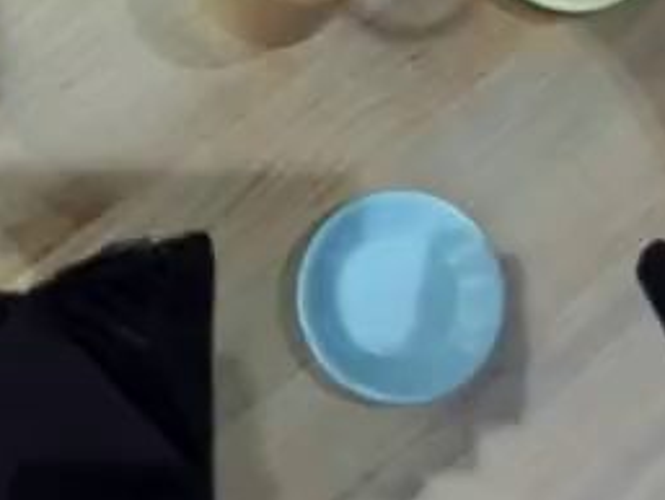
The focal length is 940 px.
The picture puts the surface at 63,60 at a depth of 34.1 cm.
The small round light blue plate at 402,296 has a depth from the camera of 36.6 cm.
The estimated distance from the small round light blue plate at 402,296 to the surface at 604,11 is 14.5 cm.
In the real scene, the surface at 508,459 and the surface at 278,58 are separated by 17.8 cm, point to point.
